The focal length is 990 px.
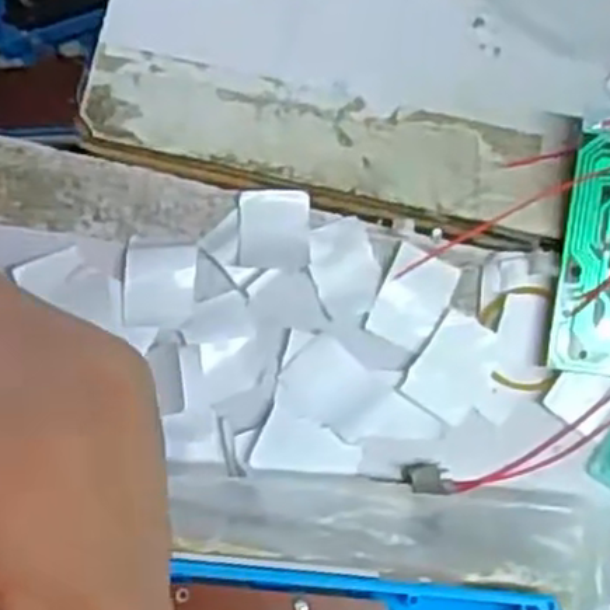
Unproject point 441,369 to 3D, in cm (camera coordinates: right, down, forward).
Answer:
(4.0, 1.9, 28.8)

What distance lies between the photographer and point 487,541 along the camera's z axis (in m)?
0.248

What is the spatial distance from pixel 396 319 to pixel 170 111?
89 mm

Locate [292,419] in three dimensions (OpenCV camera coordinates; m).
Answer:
(-0.004, 0.033, 0.280)

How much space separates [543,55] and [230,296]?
120mm

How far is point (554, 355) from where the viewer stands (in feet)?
0.933

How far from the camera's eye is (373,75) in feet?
0.982

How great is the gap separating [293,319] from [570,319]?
7.9cm

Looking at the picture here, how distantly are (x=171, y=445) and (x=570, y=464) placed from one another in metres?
0.116

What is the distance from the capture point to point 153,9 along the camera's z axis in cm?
29.9

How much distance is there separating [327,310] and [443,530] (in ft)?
0.246

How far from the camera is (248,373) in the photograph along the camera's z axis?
28.4 centimetres

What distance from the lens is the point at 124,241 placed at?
294 mm

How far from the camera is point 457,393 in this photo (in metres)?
0.287

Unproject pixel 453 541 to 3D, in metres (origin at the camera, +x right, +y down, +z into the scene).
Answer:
(0.038, 0.061, 0.248)

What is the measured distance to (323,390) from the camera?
28.4cm

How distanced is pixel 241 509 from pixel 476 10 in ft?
0.553

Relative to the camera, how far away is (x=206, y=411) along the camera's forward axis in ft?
0.910
